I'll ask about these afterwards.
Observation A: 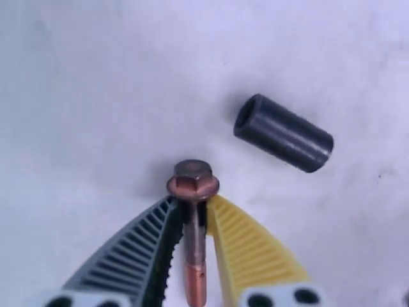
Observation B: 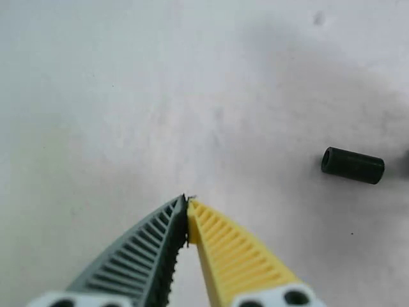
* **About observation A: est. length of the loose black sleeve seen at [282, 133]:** 4 cm
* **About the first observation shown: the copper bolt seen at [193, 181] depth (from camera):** 11 cm
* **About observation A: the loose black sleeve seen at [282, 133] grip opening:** 2 cm
